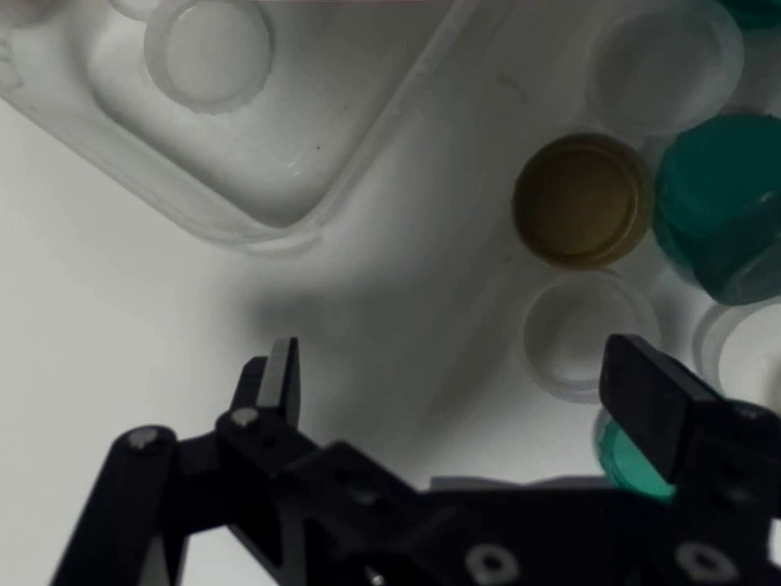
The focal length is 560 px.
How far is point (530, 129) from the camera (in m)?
0.174
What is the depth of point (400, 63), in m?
0.179
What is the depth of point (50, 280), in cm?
20.6
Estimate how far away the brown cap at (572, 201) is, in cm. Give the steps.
Actual size ≈ 4.0 cm
Edges: (513, 201), (652, 201)
Size in the image = 652 - 513 = 139 px
Distance from the camera = focal length * actual size / size in the image = 560 * 4.0 / 139 = 16.1 cm
